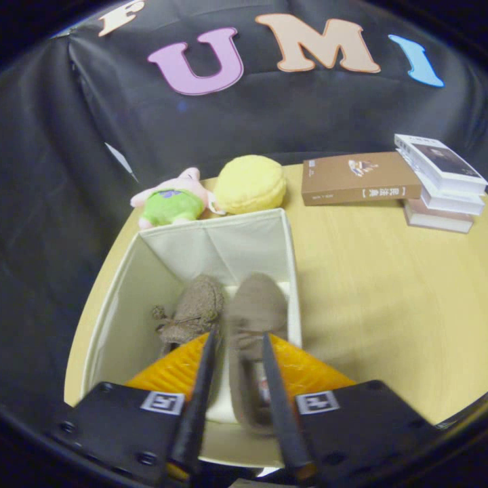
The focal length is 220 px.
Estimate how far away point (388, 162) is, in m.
0.417
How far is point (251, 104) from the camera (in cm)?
57.2
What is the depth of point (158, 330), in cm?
27.9
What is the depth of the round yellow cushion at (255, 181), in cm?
46.1
